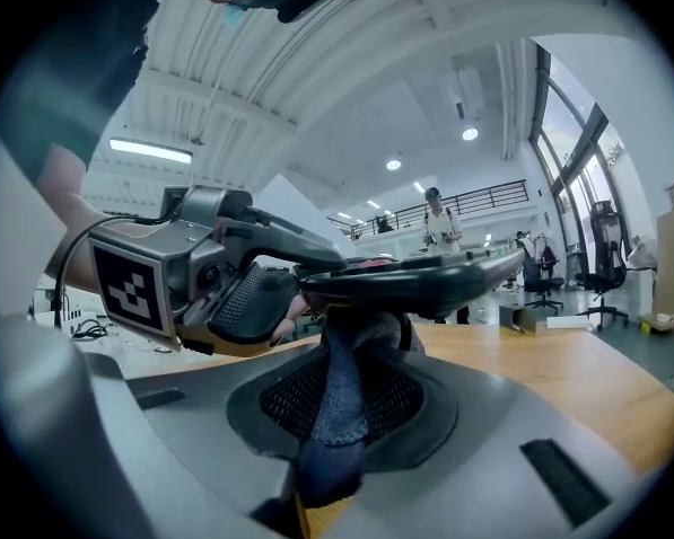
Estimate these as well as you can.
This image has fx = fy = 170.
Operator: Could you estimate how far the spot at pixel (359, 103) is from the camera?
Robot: roughly 3.317m
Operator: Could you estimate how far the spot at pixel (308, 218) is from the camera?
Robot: roughly 4.361m
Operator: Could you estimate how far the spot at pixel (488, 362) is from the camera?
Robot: roughly 0.309m
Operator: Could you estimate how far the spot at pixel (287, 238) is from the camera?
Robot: roughly 0.132m
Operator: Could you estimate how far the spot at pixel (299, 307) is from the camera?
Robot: roughly 0.129m
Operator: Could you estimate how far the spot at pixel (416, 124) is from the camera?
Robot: roughly 3.910m
